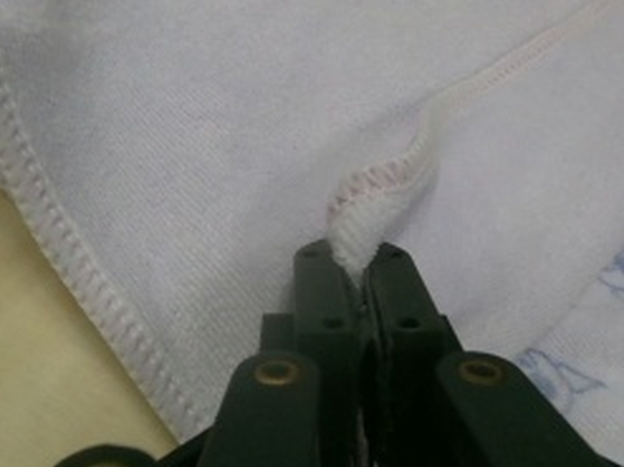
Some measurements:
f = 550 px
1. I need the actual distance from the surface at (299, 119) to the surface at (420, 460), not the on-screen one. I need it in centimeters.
Estimated: 8.5 centimeters.
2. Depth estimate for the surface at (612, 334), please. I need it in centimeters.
14.1 centimeters.
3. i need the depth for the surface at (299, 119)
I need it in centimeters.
13.5 centimeters from the camera.
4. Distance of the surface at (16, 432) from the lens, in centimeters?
About 11.3 centimeters from the camera.
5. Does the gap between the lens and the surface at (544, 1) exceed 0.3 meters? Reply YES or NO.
NO
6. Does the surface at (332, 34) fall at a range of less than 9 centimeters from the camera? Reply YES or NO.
NO
